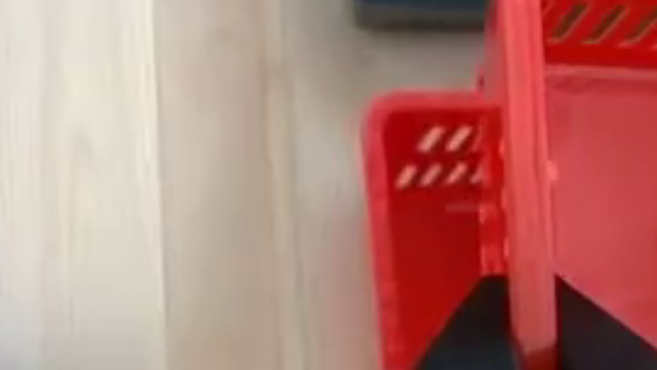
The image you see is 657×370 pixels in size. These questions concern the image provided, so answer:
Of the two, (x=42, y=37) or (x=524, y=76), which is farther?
(x=42, y=37)

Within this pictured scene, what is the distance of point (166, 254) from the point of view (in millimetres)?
362

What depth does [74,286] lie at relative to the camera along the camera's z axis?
1.157ft

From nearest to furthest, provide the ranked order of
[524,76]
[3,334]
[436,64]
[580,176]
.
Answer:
[524,76]
[580,176]
[3,334]
[436,64]

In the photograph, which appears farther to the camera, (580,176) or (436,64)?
(436,64)

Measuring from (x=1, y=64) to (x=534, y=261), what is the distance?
0.333 m

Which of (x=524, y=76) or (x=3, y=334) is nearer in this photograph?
(x=524, y=76)

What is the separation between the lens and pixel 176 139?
1.229 ft

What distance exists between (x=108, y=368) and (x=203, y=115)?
11.9 centimetres

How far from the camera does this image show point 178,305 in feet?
1.172

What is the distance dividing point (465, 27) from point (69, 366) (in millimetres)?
248

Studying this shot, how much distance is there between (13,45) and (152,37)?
59mm

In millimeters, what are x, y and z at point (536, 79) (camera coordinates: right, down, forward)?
(25, -13, 94)

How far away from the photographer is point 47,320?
0.348m

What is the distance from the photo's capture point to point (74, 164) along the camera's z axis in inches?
14.36

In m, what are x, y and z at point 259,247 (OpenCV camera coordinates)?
(-0.030, 0.028, 0.369)

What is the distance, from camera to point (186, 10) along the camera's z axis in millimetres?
390

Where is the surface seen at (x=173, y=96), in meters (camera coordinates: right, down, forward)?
(-0.069, -0.041, 0.379)

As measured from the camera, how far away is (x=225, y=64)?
387 mm

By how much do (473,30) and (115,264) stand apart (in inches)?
8.30

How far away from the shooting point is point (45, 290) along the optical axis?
351mm

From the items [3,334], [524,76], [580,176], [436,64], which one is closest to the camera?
[524,76]

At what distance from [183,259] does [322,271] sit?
62mm
